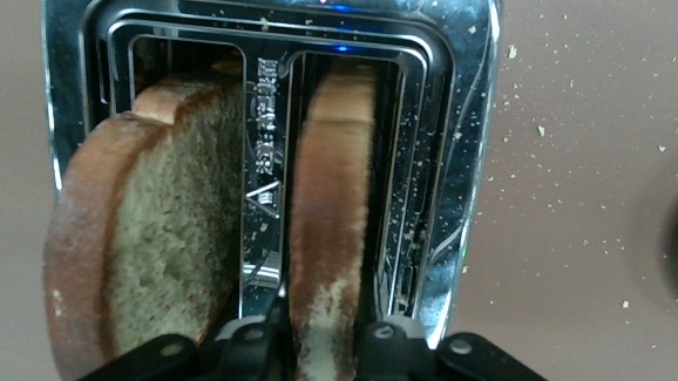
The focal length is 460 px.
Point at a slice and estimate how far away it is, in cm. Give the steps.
Pixel: (332, 170)
Edge pixels: (289, 228), (364, 234)
Size in the image = sqrt((364 - 289)**2 + (234 - 228)**2) = 75 px
Real size ~ 2.1 cm
Depth = focal length * real size / size in the image = 460 * 2.1 / 75 = 12.9 cm
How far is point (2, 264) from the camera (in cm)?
37.7
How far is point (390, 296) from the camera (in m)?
0.174
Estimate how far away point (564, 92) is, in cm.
33.7
